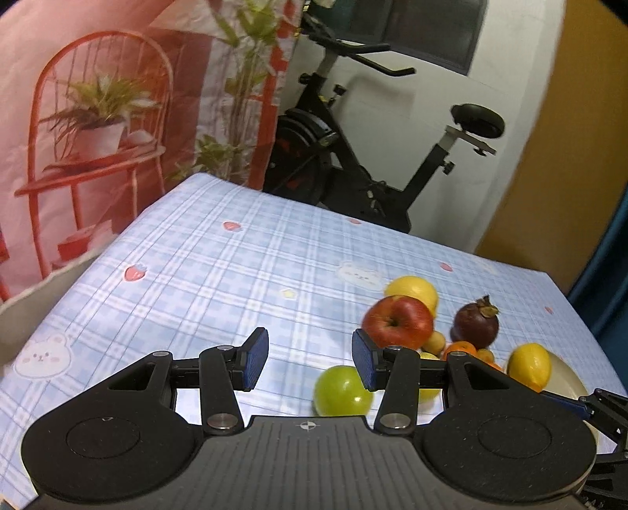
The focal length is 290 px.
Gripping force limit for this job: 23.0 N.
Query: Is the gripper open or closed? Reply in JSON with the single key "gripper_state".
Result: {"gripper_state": "open"}
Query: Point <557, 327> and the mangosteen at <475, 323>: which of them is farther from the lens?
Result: point <557, 327>
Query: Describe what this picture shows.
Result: A black robot gripper faces a table with a blue and white checked cloth and a group of fruit on it, with an exercise bike and a printed curtain or backdrop showing a chair and plants behind.
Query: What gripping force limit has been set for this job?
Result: 23.0 N
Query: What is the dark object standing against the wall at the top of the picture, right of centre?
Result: An exercise bike
